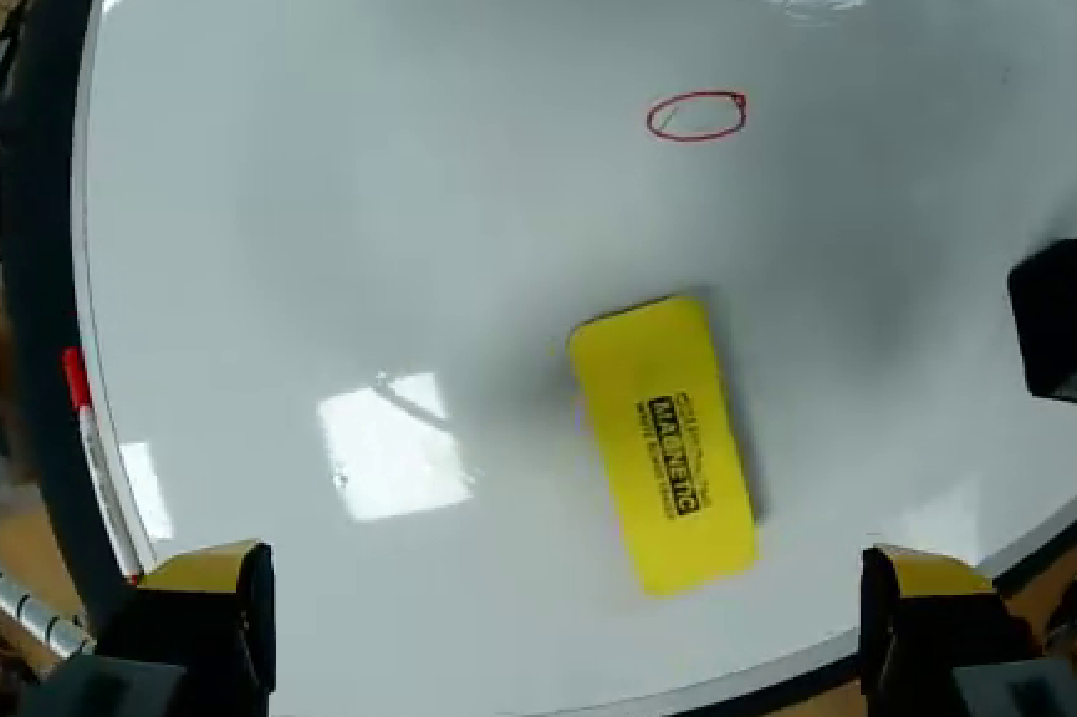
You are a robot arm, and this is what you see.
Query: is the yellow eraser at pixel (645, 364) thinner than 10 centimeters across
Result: Yes
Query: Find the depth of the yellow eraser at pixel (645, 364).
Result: Approximately 7.1 inches
